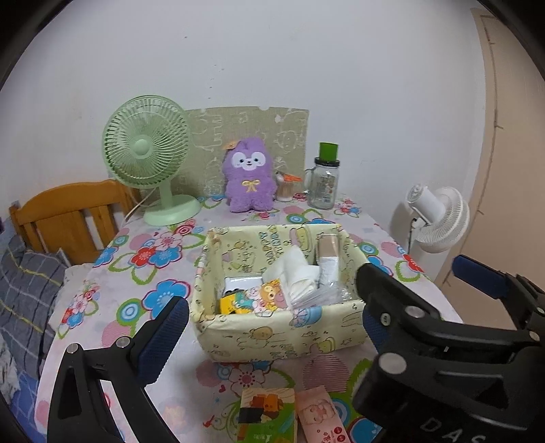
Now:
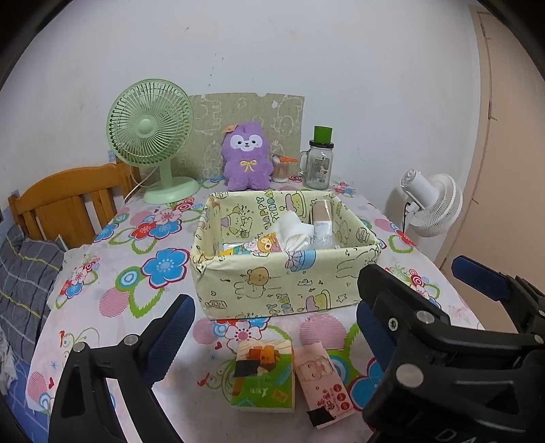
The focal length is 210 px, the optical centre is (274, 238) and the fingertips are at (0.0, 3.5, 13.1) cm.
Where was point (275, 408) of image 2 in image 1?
out of view
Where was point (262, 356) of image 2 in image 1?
[265, 404]
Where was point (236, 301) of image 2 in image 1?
[239, 351]
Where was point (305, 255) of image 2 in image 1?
[310, 312]
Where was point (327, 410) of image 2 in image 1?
out of view
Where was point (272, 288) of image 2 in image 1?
[276, 341]
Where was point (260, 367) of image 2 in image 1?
[263, 414]
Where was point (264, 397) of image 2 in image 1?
[267, 442]
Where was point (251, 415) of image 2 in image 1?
out of view
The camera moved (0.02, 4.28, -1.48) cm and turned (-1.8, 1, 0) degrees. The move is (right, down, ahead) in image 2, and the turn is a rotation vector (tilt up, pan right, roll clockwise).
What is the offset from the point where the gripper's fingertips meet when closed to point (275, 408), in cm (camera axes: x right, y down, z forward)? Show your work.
Match in image 1: out of view, so can't triangulate
Depth ≈ 12.9 cm
Right of the camera ≈ 0.1 cm
Down from the camera ≈ 13.8 cm
From the fingertips = (right, down, depth) − fingertips = (0.1, 13.8, 12.9) − (0.0, 3.5, 13.1) = (0.1, 10.3, -0.2) cm
Between the fingers? no
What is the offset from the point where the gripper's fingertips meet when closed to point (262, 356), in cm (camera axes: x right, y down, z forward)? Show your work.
Match in image 1: (265, 404)
Lens distortion: too large to triangulate
Depth ≈ 17.2 cm
Right of the camera ≈ -1.2 cm
Down from the camera ≈ 10.9 cm
From the fingertips = (right, down, depth) − fingertips = (-1.2, 10.9, 17.2) − (0.0, 3.5, 13.1) = (-1.2, 7.4, 4.1) cm
Between the fingers? no
